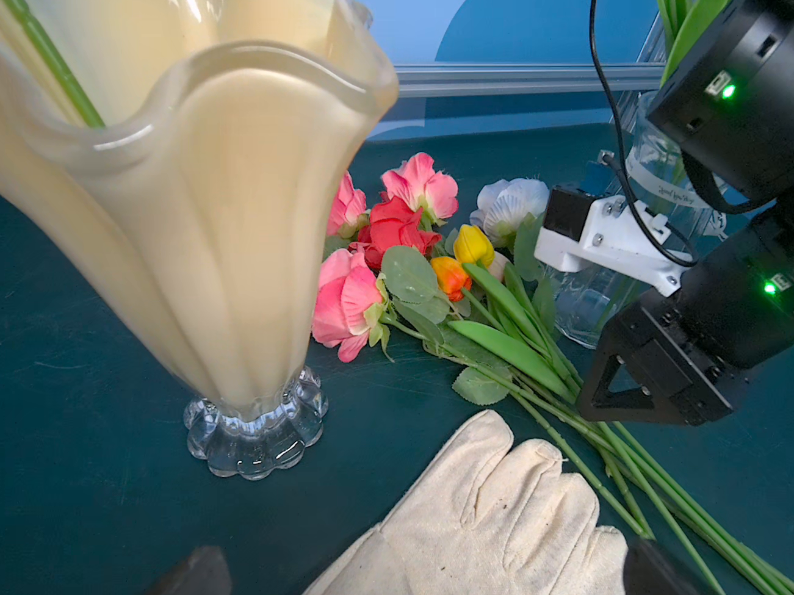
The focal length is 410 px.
[request] Gripper vs the cloth glove in the camera picture: move up or move down to point straight at it?
[reply] Looks like down.
[request] is the gripper right of the orange tulip at pixel (453, 277)
Write 1 for yes and 0 for no.
[reply] 0
[request] Moving forward 7 inches along where it's aimed, does the hand stay short of the cloth glove? Write 1 for yes and 0 for no.
[reply] 0
[request] Looking at the image, is the white rose at pixel (509, 201) situated on the gripper's left or right?
[reply] The answer is right.
[request] Would you say the cloth glove is left or right of the gripper?
[reply] Looks like right.
[request] Ignoring left-right and up-down, how far ahead of the fingers along the approach axis is the orange tulip at pixel (453, 277)? Round it.
[reply] 10 inches.
